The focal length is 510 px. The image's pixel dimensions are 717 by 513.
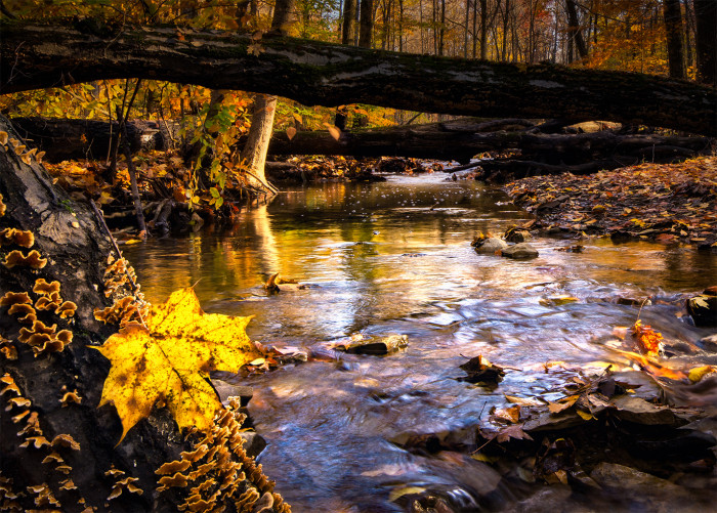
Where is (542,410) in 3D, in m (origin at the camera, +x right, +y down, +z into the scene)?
(0.75, 0.63, 2.09)

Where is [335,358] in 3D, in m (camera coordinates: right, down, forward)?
(-0.13, 0.56, 2.82)

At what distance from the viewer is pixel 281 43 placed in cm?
446

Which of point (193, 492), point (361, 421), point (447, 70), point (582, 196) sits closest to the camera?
point (193, 492)

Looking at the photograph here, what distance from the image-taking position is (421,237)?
268 inches

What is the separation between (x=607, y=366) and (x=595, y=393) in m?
0.49

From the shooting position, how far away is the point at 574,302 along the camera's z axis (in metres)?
3.68

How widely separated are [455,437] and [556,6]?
135ft

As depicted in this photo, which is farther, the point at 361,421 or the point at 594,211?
the point at 594,211

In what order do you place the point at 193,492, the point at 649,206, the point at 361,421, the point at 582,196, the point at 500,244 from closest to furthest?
1. the point at 193,492
2. the point at 361,421
3. the point at 500,244
4. the point at 649,206
5. the point at 582,196

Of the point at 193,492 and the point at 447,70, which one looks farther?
the point at 447,70

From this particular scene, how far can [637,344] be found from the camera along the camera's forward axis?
290 cm

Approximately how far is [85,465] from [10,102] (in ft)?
22.8

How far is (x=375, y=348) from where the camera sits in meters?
2.87

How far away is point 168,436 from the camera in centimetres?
100

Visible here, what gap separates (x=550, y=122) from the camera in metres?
12.5

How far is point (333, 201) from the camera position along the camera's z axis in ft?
36.6

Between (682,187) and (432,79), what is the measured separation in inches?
189

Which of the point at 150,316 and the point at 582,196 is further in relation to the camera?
the point at 582,196

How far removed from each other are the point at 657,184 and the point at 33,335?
29.9 ft

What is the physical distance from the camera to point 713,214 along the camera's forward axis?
242 inches

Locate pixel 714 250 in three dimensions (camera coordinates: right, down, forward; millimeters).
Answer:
(3535, -61, 5082)

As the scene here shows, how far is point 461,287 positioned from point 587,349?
1477 millimetres
